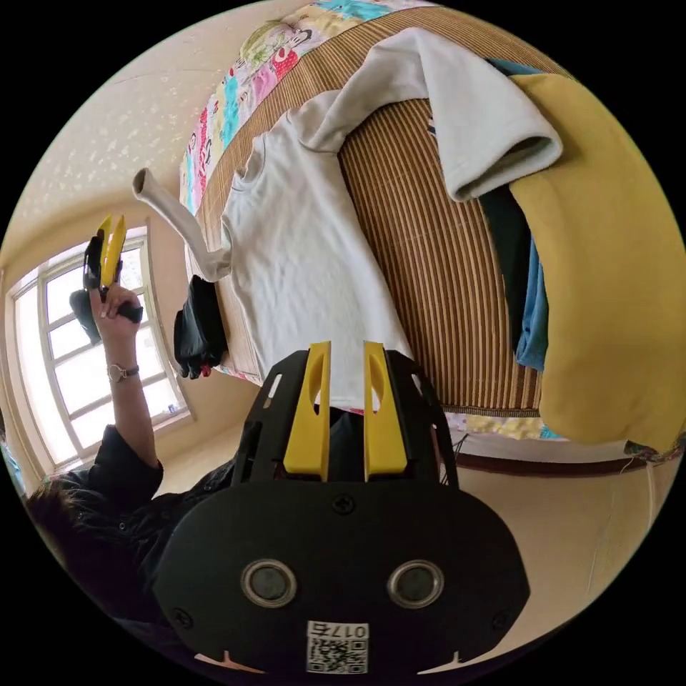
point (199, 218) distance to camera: 779 millimetres
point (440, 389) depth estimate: 281 millimetres
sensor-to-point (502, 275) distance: 183 millimetres
